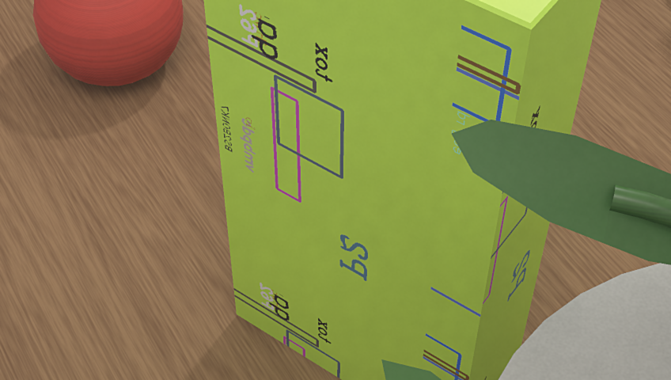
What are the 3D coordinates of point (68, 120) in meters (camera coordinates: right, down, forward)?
(-0.108, -0.028, 0.464)

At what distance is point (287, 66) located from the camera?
11.47 inches

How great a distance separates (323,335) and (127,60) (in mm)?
146

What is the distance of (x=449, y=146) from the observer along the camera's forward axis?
0.273 m

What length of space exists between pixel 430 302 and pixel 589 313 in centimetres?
7.1

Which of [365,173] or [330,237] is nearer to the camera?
[365,173]

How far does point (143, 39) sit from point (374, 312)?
16.4 centimetres

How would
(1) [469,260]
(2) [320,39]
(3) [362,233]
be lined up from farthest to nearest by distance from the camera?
1. (3) [362,233]
2. (1) [469,260]
3. (2) [320,39]

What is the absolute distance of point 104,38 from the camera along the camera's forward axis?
439mm

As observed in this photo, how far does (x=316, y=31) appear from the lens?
27.5cm

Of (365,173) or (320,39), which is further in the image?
(365,173)

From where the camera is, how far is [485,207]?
0.915 ft

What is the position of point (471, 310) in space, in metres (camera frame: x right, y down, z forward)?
(0.037, 0.033, 0.311)

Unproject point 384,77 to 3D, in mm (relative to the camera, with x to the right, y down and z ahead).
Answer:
(12, -26, 271)

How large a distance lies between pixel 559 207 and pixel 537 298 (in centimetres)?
24.5

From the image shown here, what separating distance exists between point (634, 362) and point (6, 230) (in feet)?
0.850

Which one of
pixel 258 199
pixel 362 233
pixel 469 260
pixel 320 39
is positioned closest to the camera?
pixel 320 39

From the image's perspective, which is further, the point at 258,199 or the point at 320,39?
the point at 258,199

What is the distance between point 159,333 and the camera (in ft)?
1.303

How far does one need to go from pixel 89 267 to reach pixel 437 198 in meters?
0.173

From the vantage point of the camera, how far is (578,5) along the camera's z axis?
0.831 ft

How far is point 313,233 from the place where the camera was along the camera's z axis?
1.101 feet

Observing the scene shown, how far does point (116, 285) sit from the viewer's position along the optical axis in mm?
411
